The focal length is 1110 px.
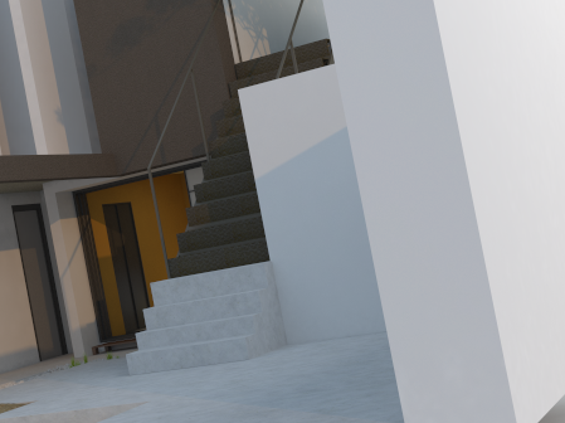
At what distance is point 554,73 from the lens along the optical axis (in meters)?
6.94

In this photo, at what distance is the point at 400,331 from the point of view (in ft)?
16.1

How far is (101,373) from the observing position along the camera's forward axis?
1009cm

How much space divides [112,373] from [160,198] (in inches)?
239

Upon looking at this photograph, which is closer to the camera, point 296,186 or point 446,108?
point 446,108

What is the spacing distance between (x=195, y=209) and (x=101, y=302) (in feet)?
12.1

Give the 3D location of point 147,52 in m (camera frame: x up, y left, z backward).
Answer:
(1.79, 1.52, -12.46)

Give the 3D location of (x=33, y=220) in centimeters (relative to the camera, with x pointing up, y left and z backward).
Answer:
(-12, 327, -1439)

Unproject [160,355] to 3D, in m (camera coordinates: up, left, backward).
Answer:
(-1.21, 1.02, -9.24)

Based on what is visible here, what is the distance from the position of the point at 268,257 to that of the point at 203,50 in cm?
329

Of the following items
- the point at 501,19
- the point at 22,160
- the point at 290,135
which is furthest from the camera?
the point at 22,160

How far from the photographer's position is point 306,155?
9416mm

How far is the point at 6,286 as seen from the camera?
44.6ft

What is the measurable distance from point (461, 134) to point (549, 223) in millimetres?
1459

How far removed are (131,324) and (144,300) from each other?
1.59 ft

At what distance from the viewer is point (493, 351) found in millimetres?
4745

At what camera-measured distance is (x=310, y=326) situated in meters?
9.49

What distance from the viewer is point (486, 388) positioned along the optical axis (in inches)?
188

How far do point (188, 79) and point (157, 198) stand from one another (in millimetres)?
3690

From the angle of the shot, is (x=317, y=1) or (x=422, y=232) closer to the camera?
(x=422, y=232)

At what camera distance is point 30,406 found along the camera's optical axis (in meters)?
8.39

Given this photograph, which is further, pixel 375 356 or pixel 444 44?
pixel 375 356

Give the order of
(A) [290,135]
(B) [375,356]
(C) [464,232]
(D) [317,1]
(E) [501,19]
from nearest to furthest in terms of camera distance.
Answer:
(C) [464,232]
(E) [501,19]
(B) [375,356]
(A) [290,135]
(D) [317,1]
